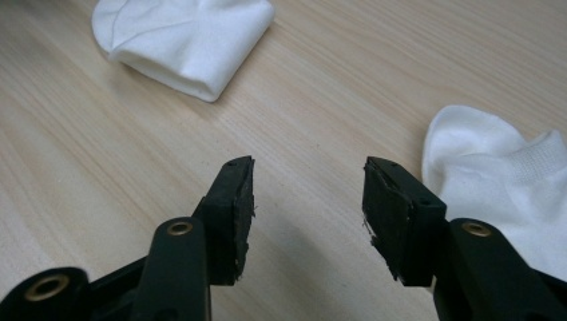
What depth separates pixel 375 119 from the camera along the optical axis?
172 mm

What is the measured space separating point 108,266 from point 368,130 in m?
0.143

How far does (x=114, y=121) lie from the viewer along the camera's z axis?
0.490 ft

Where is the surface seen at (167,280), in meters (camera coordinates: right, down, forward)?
(-0.021, 0.022, 0.052)

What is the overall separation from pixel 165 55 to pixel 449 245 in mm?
148

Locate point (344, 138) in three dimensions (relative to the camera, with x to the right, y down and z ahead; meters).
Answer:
(0.034, -0.012, 0.162)

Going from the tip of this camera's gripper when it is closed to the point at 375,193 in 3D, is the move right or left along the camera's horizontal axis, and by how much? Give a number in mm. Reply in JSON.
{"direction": "right", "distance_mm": 19}

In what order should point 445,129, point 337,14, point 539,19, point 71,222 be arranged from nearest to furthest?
point 71,222 < point 445,129 < point 337,14 < point 539,19

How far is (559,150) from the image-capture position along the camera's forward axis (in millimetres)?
135

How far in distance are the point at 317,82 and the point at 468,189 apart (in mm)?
101

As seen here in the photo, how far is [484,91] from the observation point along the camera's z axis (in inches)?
7.74

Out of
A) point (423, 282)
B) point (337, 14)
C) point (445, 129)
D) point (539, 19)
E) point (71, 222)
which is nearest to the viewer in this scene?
point (423, 282)

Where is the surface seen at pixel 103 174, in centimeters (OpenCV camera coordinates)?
(-8.4, 0.7, 13.5)

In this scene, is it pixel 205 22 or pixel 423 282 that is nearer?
pixel 423 282

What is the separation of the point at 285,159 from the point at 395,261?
0.085m

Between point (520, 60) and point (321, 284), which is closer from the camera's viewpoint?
point (321, 284)

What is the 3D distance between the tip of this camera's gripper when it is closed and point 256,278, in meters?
0.048

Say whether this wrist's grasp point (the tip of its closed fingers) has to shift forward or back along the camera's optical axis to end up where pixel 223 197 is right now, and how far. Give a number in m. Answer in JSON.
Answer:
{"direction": "back", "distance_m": 0.041}

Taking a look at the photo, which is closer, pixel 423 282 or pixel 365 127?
pixel 423 282

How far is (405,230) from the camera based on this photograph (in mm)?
70

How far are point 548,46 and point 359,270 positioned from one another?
25.4 centimetres

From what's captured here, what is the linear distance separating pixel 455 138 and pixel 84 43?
0.730ft

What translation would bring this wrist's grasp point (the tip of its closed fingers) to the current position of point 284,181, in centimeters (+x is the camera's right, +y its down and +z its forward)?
(-0.8, 0.4, 3.2)

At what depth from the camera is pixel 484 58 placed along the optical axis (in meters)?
0.216

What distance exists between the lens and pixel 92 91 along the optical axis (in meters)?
0.156

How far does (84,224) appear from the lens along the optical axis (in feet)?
0.403

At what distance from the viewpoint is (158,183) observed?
0.445ft
